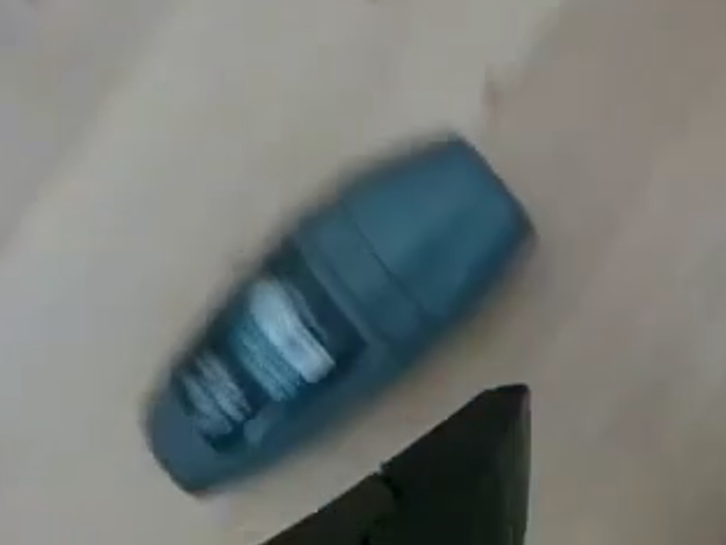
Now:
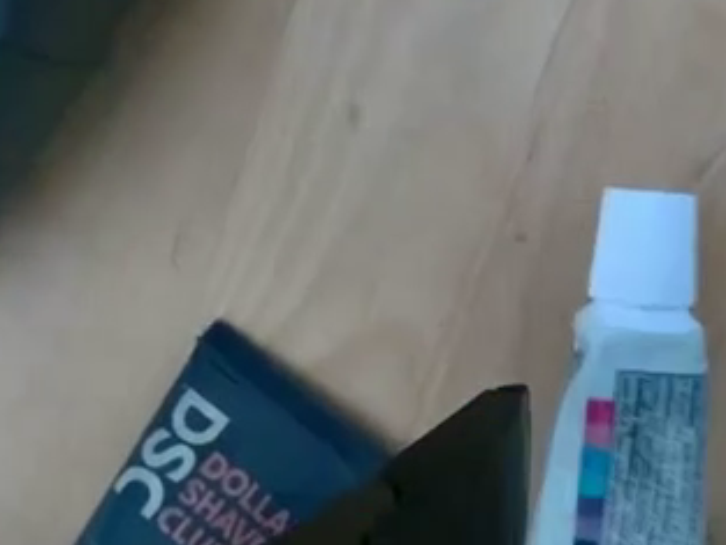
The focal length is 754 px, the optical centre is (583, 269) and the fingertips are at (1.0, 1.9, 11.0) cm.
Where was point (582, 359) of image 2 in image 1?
out of view
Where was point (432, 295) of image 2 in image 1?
[609, 543]
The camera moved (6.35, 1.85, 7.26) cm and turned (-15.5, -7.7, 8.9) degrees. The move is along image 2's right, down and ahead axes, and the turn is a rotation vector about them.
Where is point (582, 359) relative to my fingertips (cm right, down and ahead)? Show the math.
Same point in image 1: out of view, so can't triangulate
Depth ≈ 11.8 cm
Right of the camera = (x − centre x) × depth / focal length = (582 − 583) × 11.8 / 754 = 0.0 cm
Down from the camera = (y − centre y) × depth / focal length = (359 − 269) × 11.8 / 754 = 1.4 cm
From the fingertips = (right, down, depth) − fingertips = (0.0, 1.4, 11.8) − (1.0, 1.9, 11.0) = (-1.0, -0.5, 0.8) cm
Is that point where the fingertips would close? maybe
